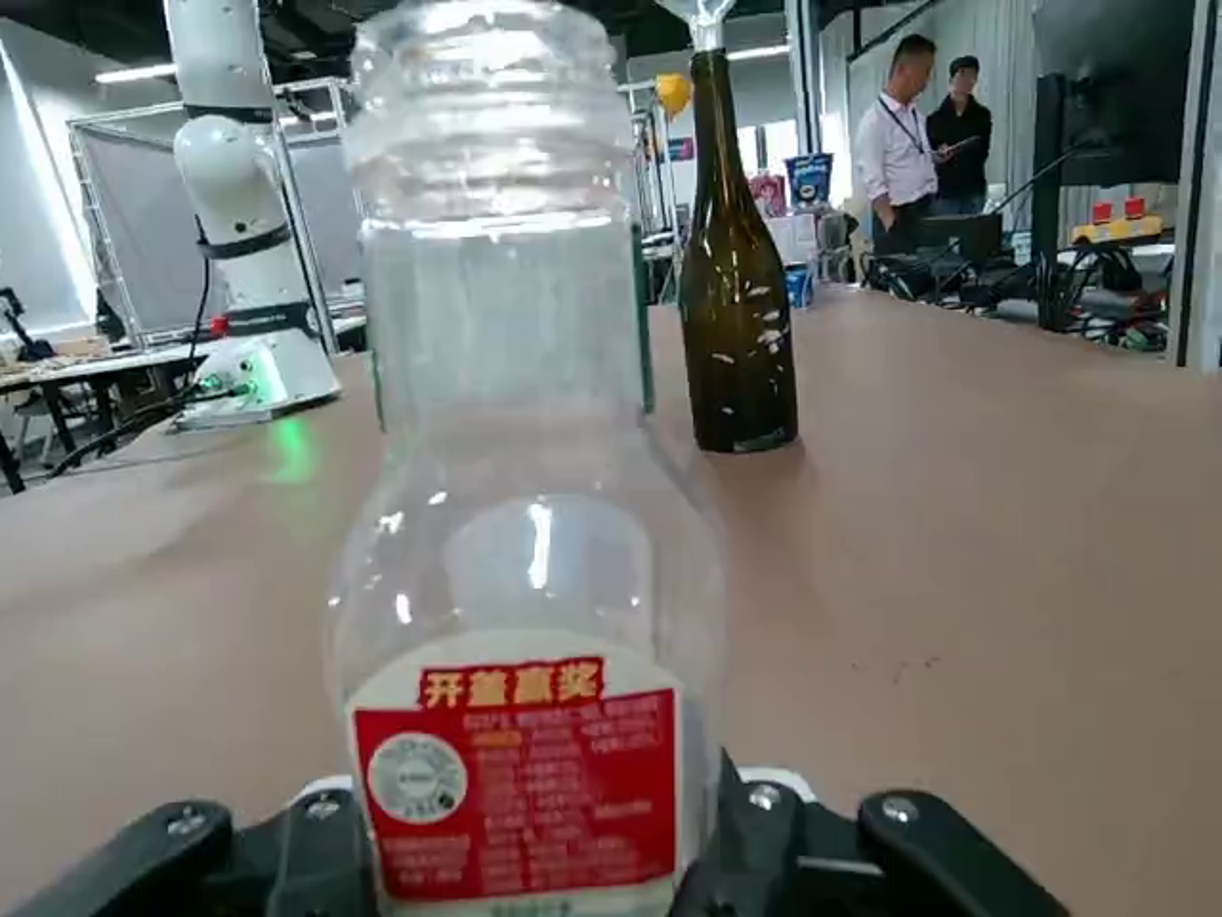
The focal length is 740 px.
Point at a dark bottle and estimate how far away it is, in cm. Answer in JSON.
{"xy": [732, 285], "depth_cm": 55.4}
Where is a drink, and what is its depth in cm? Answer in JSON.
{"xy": [527, 621], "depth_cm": 9.0}
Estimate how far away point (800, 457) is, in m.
0.553
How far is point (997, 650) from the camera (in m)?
0.295
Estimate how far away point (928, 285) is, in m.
1.302
